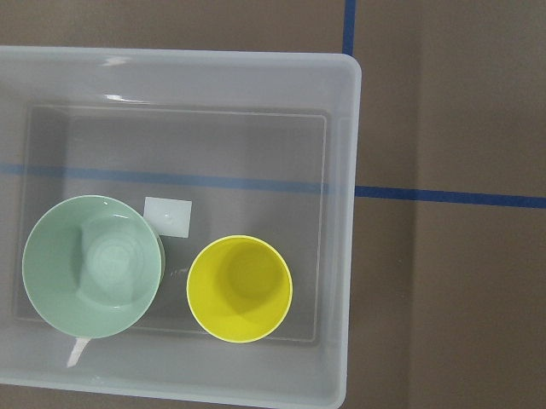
Query: Quick one: depth of the spot at pixel (246, 104), in mm? Roughly is fine.
Result: Approximately 369 millimeters
Query: As seen in the photo, which lies farther from the camera: the green bowl at pixel (89, 265) or the frosted box at pixel (351, 169)?
Result: The green bowl
Query: What's the range from the camera to the yellow cup at pixel (239, 290), in mm? Roughly is fine.
Result: Approximately 358 millimeters
Query: how far between the green bowl at pixel (89, 265) and the frosted box at pixel (351, 169)
Give it in mm. Roughly is fine.
Result: Approximately 265 millimeters
